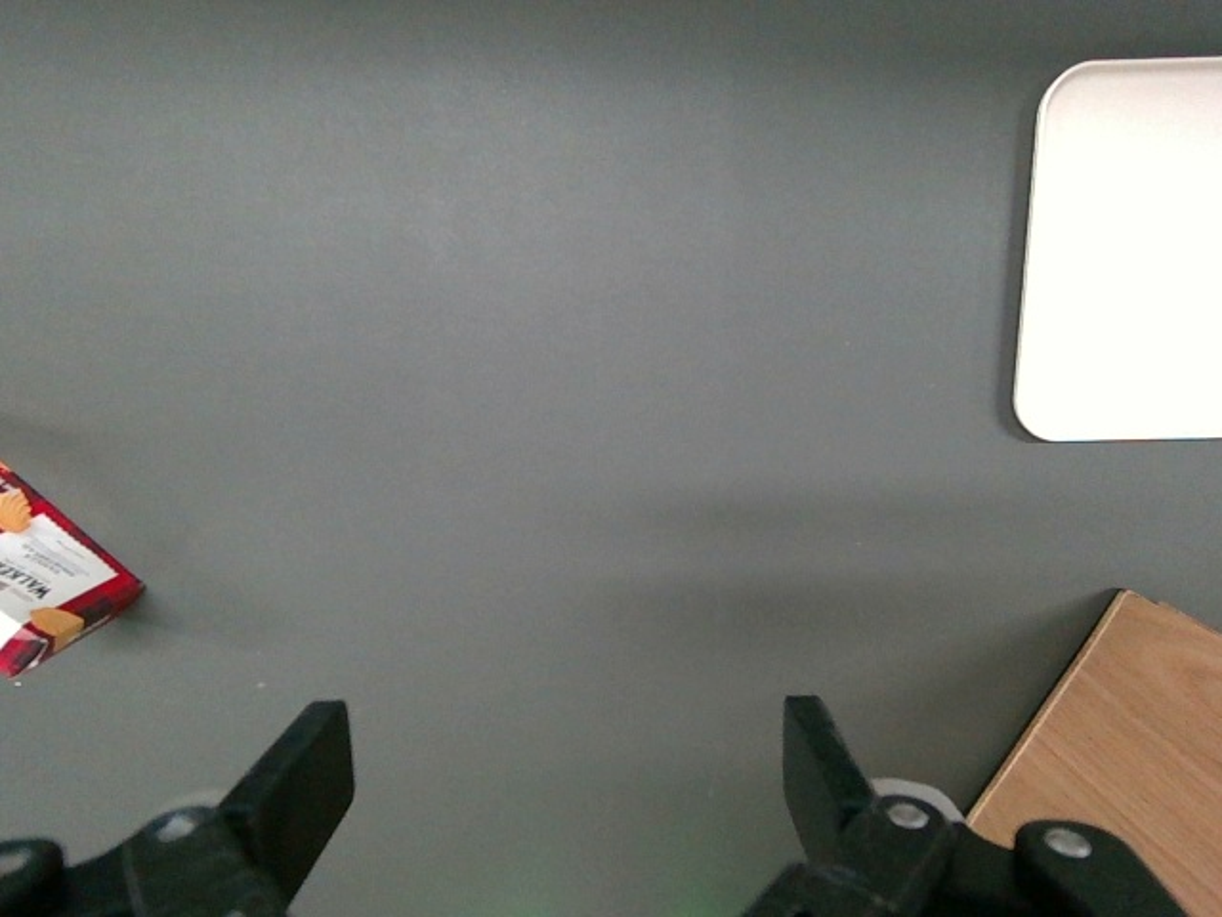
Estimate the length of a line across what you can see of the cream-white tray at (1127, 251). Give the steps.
Physical span ≈ 26.9 cm
Edges: (1116, 60), (1116, 440)
Span in the image = 440 - 60 = 380 px
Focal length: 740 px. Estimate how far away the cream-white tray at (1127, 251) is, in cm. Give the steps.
Depth = focal length · physical span / span in the image = 740 · 26.9 / 380 = 52.4 cm
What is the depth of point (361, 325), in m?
0.556
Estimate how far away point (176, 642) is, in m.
0.613
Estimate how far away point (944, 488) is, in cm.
57.9
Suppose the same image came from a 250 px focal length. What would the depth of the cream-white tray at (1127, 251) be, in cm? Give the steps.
Depth = focal length · physical span / span in the image = 250 · 26.9 / 380 = 17.7 cm
